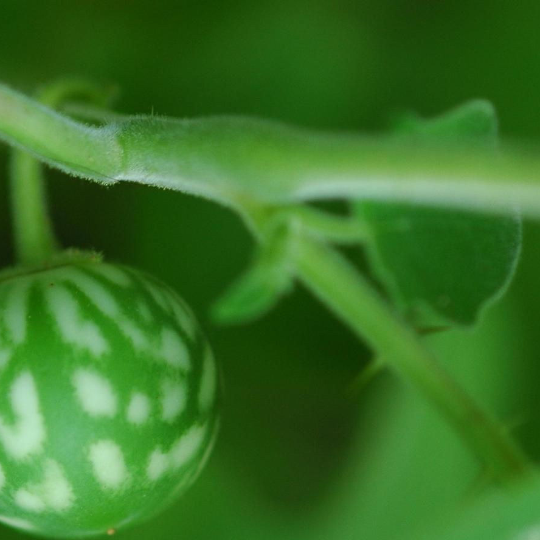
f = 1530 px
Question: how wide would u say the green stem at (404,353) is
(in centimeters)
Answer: 0.3 centimetres, roughly.

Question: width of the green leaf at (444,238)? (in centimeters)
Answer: I'd say 1.5 centimetres.

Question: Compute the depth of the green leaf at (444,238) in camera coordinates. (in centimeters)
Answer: 13.7 centimetres or so.

